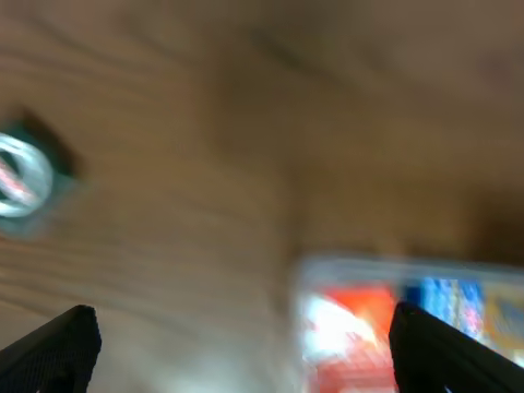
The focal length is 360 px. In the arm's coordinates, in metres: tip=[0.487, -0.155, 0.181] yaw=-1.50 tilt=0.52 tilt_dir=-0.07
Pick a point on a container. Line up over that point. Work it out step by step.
Container: at (321, 277)
Where the gripper would land: (215, 254)
Gap right in the picture ≈ 0.086 m
Gap up in the picture ≈ -0.019 m
Picture right, in the arm's axes = (cos(yaw), sin(yaw)) = (cos(-1.50), sin(-1.50)) = (0.071, -0.997)
Picture up, in the arm's axes = (-sin(yaw), cos(yaw)) = (0.997, 0.071)
Move = gap right × picture right + gap up × picture up = 0.086 × (0.071, -0.997) + (-0.019) × (0.997, 0.071) = (-0.013, -0.087) m
New position = tip + move = (0.487, -0.155) + (-0.013, -0.087) = (0.474, -0.242) m
Length of the move = √((-0.013)² + (-0.087)²) = 0.088 m
Lined up before the move (within 0.02 m)? 0.088 ≥ 0.02, so no
